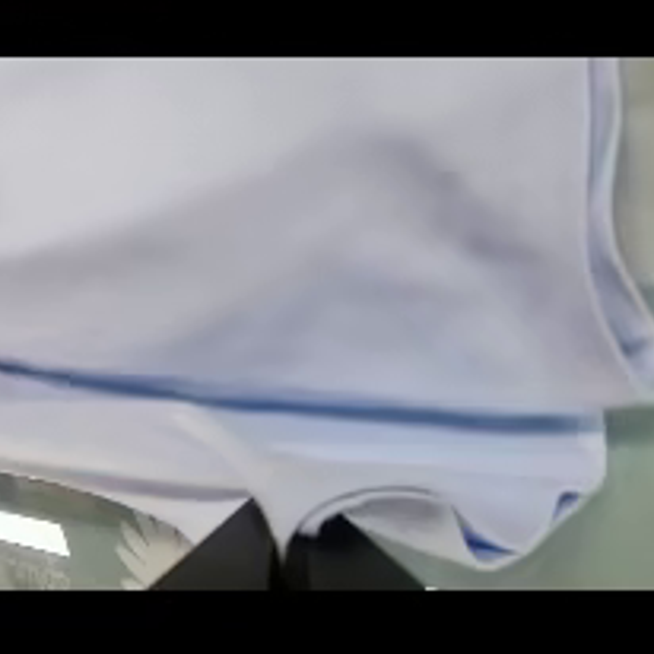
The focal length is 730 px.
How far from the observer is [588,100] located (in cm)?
19.5

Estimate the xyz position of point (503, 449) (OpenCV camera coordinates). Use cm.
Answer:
(5.7, 4.0, 23.8)

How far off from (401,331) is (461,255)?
1.32 inches

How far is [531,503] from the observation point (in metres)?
0.233

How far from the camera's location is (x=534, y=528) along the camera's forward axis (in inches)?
9.22

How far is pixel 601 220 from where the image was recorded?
20.0 cm

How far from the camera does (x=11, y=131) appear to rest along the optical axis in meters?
0.323

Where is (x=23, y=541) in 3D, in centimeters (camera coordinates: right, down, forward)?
(-20.5, 14.5, 47.4)

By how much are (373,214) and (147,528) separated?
23.2cm

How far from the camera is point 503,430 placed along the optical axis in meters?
0.239

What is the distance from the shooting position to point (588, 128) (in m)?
0.196

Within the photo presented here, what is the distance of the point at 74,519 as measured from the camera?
1.396 feet

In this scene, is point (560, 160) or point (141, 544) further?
point (141, 544)

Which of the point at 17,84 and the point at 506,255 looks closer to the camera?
the point at 506,255

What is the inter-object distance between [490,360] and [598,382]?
0.105ft

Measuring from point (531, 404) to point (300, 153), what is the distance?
0.357 feet

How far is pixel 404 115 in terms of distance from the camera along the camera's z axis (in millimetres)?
220

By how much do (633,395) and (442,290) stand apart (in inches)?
2.45

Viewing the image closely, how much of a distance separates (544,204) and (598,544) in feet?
0.339

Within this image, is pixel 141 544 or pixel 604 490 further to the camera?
pixel 141 544

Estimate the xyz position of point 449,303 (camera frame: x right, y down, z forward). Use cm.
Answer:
(3.8, -0.7, 23.3)
